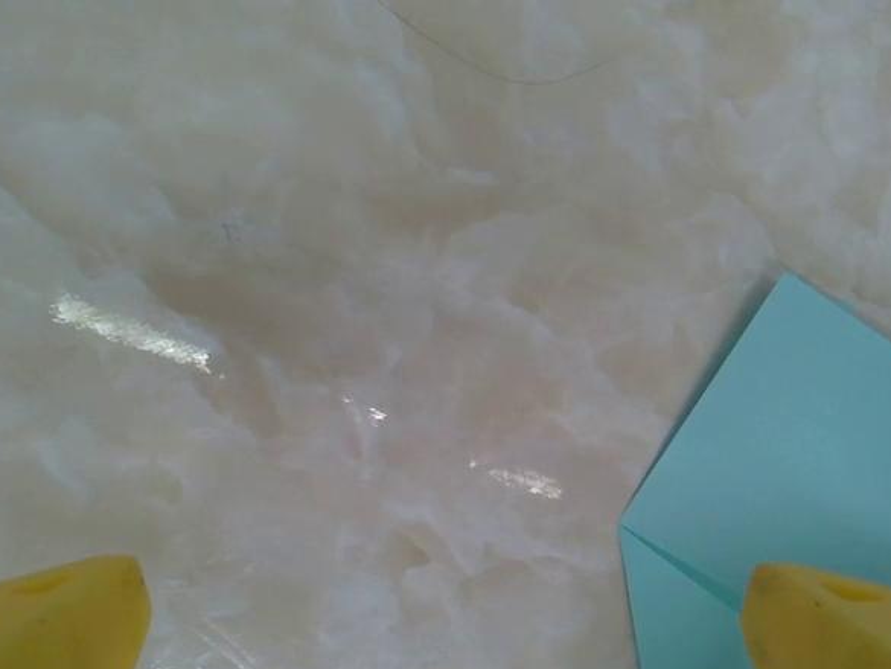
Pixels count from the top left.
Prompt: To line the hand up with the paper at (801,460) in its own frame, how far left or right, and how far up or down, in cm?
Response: 12.2cm to the right, 4.5cm down

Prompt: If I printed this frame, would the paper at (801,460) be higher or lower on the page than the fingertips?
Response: Higher

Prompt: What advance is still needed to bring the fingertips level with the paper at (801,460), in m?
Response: Roughly 0.101m

